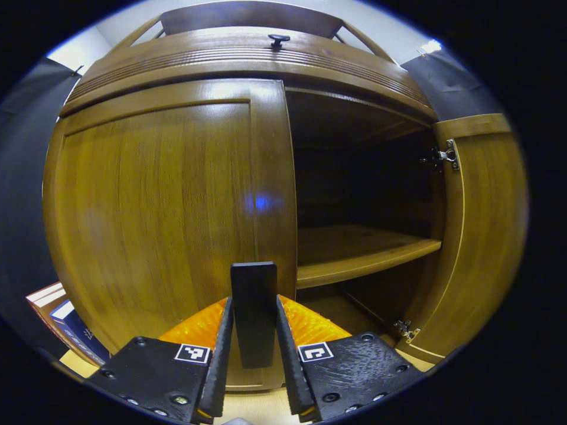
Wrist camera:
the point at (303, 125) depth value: 28.7 cm.
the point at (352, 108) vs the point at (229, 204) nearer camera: The point at (229, 204).
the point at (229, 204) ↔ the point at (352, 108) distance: 20.9 cm.
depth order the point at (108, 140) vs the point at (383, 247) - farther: The point at (383, 247).
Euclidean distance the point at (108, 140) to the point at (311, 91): 21.1 cm.
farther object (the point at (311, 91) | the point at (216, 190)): The point at (311, 91).
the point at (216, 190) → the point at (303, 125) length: 22.8 cm.
